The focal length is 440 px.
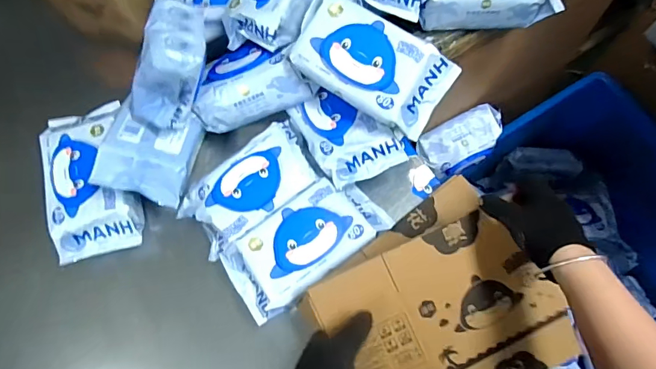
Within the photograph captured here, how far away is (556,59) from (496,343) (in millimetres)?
758

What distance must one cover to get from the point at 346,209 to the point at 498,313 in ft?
0.74

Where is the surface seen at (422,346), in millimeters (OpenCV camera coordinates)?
(112, 192, 525)

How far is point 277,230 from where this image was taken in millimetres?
581

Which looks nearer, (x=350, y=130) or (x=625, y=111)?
(x=350, y=130)

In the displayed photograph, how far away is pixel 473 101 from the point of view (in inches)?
36.04

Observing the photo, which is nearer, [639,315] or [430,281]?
[639,315]

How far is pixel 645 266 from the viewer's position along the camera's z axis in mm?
1249

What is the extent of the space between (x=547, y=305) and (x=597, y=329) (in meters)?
0.15

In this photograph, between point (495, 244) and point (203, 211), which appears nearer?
point (495, 244)

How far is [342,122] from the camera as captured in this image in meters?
0.62

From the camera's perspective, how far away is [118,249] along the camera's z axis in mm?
631

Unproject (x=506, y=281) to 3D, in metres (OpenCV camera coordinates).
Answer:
(0.217, 0.118, 0.539)

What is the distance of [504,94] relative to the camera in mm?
990

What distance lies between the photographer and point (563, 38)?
0.96 meters

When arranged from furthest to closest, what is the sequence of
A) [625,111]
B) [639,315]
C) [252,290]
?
[625,111] → [252,290] → [639,315]

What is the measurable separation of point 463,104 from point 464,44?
0.25 metres

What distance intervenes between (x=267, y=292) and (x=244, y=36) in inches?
14.17

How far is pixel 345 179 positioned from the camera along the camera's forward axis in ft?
1.98

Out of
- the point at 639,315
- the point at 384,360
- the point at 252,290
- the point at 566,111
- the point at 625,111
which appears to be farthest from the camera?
the point at 566,111

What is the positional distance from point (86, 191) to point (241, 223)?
8.78 inches

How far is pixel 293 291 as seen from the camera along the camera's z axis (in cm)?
56.1

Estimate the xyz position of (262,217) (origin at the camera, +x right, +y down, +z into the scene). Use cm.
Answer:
(-8.8, 4.4, 59.3)
